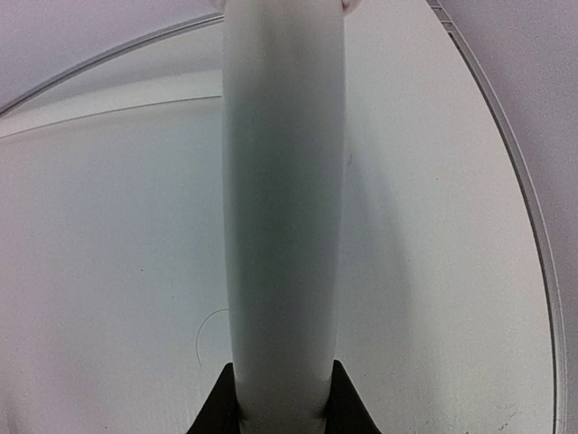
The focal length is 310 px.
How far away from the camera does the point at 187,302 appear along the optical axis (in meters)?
0.21

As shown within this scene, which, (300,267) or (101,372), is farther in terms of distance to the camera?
(101,372)

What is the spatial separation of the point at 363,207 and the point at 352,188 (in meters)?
0.02

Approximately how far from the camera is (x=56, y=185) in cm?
26.8

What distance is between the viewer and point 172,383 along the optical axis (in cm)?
19.8

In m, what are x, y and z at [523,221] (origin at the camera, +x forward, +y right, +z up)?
(0.193, 0.188, -0.003)

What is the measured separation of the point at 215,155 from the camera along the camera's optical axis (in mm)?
246

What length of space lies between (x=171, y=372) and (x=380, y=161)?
223 mm

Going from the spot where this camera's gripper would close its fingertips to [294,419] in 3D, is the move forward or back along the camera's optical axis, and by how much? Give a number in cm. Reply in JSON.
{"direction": "back", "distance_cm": 2.4}

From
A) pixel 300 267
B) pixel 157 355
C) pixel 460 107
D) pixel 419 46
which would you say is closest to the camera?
pixel 300 267

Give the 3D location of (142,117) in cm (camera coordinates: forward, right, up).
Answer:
(27.2, -13.6, 9.7)

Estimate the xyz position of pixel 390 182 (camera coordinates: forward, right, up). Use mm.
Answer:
(219, 79, 26)

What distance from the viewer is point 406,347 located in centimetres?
18.5

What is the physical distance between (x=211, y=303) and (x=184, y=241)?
0.05m

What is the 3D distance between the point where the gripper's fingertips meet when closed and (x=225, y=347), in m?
0.12

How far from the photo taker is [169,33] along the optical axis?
1.011 feet

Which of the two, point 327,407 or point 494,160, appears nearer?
point 327,407

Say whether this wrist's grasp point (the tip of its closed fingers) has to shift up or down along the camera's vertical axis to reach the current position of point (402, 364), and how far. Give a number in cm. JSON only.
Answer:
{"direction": "down", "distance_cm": 4.7}

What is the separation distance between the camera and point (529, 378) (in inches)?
6.29

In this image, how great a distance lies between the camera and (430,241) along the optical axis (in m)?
0.20

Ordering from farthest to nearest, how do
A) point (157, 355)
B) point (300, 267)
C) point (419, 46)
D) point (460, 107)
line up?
point (419, 46) → point (460, 107) → point (157, 355) → point (300, 267)

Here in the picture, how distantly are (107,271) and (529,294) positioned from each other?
33.7cm

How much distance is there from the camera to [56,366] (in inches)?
8.35

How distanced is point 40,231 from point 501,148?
44.2cm

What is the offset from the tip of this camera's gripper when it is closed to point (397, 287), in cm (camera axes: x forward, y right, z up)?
(10.3, 7.6, 0.4)

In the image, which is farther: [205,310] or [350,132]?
[350,132]

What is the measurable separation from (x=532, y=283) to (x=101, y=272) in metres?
0.35
